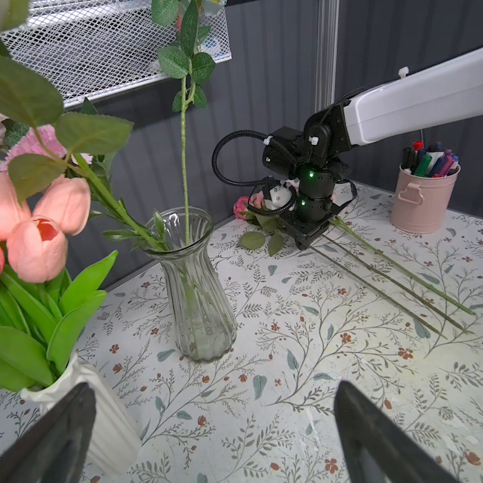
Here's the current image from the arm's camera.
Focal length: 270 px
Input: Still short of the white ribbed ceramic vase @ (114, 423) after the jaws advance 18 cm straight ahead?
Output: no
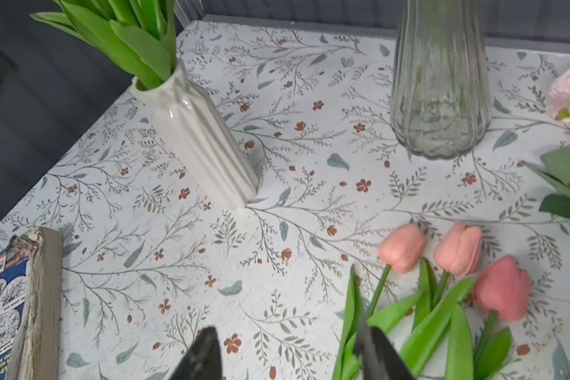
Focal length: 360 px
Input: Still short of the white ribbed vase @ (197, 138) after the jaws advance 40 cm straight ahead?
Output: no
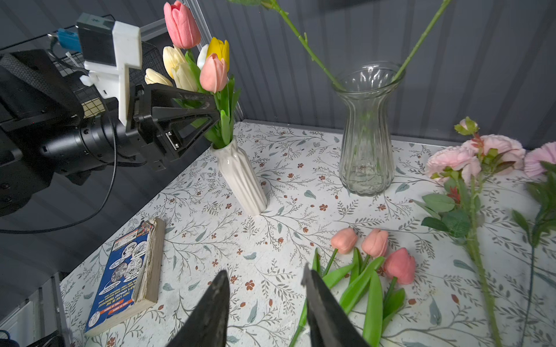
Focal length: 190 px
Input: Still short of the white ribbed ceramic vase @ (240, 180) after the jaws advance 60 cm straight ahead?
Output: no
